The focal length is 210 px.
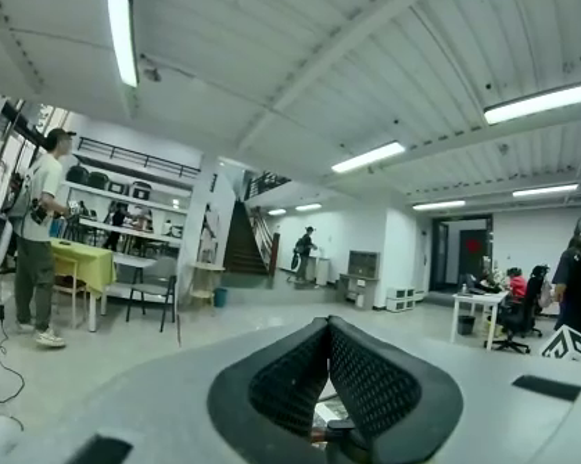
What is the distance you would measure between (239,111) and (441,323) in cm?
496.8

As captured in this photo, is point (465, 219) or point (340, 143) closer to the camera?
point (340, 143)

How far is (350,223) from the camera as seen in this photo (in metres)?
5.093

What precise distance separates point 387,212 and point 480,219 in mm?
2826

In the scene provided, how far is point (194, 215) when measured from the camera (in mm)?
3319

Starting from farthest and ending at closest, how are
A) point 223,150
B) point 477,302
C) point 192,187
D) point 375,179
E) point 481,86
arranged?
1. point 375,179
2. point 223,150
3. point 192,187
4. point 477,302
5. point 481,86

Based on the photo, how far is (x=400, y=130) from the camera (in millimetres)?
2379

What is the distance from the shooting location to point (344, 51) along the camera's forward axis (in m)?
1.269

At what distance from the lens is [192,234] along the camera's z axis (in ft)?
10.726

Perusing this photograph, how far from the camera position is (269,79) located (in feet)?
6.446

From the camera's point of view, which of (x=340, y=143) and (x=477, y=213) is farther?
(x=477, y=213)

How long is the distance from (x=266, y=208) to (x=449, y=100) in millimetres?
4889

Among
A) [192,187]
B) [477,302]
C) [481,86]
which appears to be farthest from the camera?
[192,187]

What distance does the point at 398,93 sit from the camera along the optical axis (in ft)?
5.713

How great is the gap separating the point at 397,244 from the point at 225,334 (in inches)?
155.91

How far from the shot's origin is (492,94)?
1261 mm

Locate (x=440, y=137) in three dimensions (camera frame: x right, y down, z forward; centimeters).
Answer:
(201.8, -128.6, 225.2)

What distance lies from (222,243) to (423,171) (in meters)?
4.870

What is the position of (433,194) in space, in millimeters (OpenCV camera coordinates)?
(3240, -831, 4069)

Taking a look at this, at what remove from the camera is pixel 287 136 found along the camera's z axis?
10.186 feet

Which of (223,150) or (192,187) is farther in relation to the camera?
(223,150)

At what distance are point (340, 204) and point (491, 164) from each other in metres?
3.620

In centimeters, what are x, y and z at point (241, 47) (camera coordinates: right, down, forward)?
(-51.9, -171.2, 156.7)
